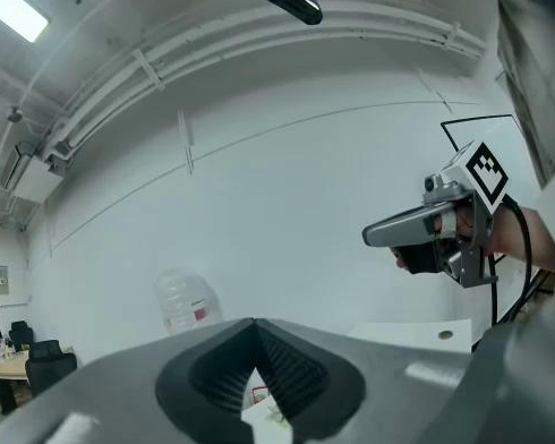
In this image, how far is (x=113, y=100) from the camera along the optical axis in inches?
32.48

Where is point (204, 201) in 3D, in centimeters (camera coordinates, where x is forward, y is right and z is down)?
(108.9, -49.3, -14.8)

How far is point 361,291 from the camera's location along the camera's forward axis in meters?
0.950

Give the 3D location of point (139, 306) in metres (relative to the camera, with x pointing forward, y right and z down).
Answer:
(0.982, -1.063, 0.663)

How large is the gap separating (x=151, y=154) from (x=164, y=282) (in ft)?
3.745

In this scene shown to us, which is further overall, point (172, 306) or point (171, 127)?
point (171, 127)

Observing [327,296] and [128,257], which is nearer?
[327,296]

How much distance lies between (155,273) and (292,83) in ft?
6.169

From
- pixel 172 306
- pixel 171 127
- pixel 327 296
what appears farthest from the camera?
pixel 171 127

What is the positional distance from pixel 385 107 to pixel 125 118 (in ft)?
8.512

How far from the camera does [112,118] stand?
0.939m

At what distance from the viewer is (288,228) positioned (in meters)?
1.031

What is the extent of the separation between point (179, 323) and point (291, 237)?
799 millimetres

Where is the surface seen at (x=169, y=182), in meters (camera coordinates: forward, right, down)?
(1.130, -0.814, -0.312)

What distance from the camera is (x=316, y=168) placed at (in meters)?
1.084

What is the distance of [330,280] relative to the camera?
97.1 cm

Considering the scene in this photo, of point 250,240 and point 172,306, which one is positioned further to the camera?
point 250,240

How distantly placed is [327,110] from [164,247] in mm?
1570

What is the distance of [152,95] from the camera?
1357 mm

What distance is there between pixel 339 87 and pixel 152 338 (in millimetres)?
2518

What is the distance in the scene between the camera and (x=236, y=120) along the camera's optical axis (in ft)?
3.961

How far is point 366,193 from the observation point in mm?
1043

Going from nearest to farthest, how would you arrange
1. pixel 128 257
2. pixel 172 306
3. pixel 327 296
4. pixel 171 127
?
pixel 172 306, pixel 327 296, pixel 128 257, pixel 171 127
